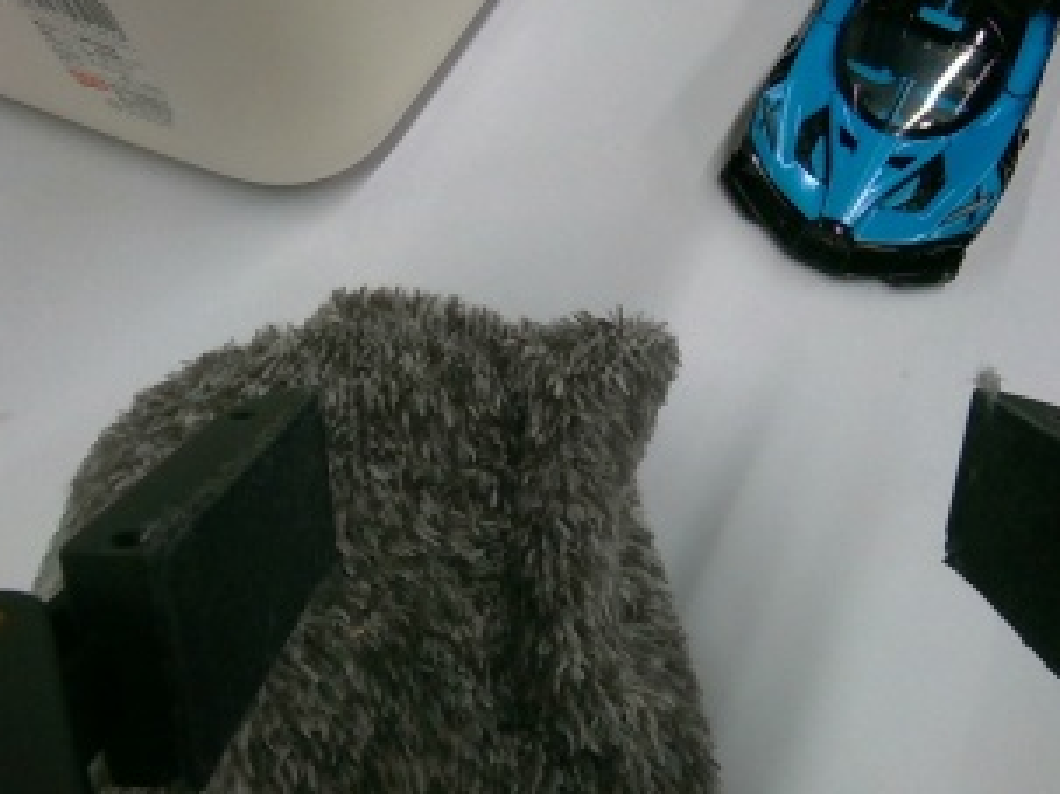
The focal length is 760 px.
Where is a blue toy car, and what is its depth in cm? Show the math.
Location: (869, 166)
Opposite edges: (794, 38), (1024, 142)
Size in pixels = sqrt((1024 - 794)^2 + (142 - 38)^2) = 252 px
Physical size: about 6.6 cm
Depth = focal length * physical size / size in pixels = 760 * 6.6 / 252 = 19.9 cm
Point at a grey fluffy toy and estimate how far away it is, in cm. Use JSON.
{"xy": [484, 673], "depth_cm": 13.4}
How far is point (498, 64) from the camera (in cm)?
23.3
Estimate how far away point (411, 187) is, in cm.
21.2
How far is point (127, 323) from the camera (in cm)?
19.1
